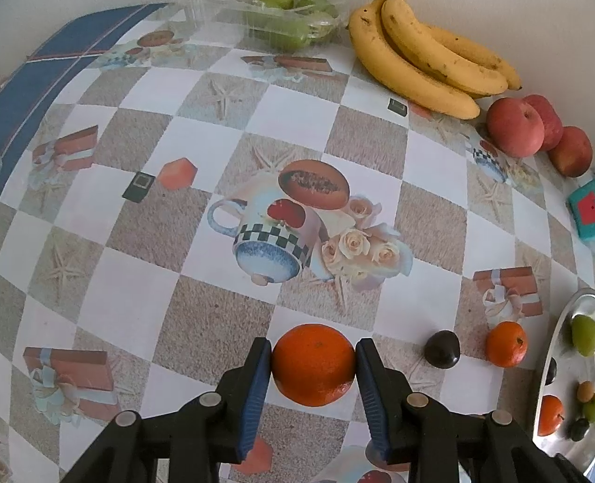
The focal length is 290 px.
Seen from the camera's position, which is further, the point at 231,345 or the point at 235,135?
the point at 235,135

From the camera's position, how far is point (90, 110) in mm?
211

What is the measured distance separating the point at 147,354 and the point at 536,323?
32.5 centimetres

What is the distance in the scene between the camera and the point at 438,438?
0.052 meters

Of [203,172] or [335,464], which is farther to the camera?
[203,172]

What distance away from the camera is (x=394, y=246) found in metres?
0.200

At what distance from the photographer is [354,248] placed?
196 millimetres

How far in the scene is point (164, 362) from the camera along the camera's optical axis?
15.5 centimetres

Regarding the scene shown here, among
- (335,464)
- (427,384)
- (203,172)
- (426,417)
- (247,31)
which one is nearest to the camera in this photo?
(426,417)

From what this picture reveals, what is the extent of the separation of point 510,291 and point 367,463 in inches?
7.36

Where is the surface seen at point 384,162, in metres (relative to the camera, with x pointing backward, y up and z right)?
(-0.223, 0.066, 0.070)

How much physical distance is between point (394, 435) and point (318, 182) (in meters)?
0.177

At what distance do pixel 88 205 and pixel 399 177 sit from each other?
25.0 centimetres

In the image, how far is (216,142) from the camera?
212 mm

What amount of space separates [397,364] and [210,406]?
0.471 ft

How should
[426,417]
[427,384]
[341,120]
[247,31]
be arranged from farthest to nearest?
[247,31] → [341,120] → [427,384] → [426,417]

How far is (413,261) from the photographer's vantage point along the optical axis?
0.198 meters

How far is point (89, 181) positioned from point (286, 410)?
229 mm

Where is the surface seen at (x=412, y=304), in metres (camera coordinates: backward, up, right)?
(-0.187, -0.043, 0.080)

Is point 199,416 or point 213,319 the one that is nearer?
point 199,416

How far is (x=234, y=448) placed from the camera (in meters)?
0.058

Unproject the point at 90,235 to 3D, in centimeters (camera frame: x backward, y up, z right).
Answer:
(-17.6, 0.9, -15.6)

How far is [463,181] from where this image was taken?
0.229 meters
